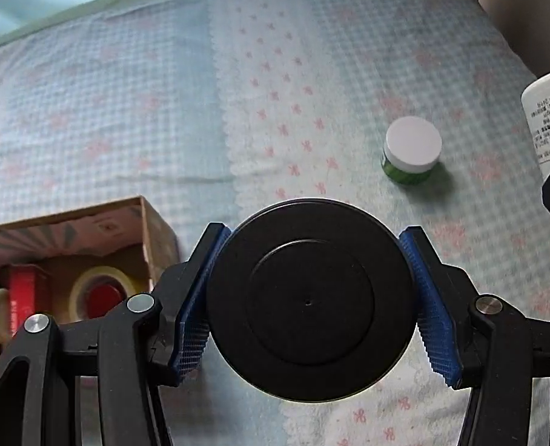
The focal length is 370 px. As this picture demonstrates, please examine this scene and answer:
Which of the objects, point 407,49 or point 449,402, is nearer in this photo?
point 449,402

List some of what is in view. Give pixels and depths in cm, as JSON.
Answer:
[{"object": "cardboard box", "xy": [159, 235], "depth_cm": 38.1}, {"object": "green jar", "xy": [412, 151], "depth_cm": 39.9}, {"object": "black-capped jar", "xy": [311, 301], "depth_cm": 8.1}]

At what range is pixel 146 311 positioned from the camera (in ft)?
0.257

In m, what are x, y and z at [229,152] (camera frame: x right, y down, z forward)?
(-0.060, -0.090, 0.479)

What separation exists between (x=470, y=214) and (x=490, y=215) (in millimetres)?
27

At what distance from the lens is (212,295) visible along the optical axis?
0.284 feet

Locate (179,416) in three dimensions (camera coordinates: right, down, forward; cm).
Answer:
(-10.9, 22.0, 36.7)

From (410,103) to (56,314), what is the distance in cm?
56.1

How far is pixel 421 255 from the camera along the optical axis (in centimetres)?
9.6

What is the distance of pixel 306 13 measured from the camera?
56.3 centimetres

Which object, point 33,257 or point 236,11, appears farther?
point 236,11

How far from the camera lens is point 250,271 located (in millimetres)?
85

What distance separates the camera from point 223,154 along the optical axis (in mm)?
479

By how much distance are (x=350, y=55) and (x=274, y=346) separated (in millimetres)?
535

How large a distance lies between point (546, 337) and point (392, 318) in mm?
37

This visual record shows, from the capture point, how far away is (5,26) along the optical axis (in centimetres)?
82.5

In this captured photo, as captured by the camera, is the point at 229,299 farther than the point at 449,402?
No

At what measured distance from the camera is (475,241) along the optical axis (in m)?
0.402
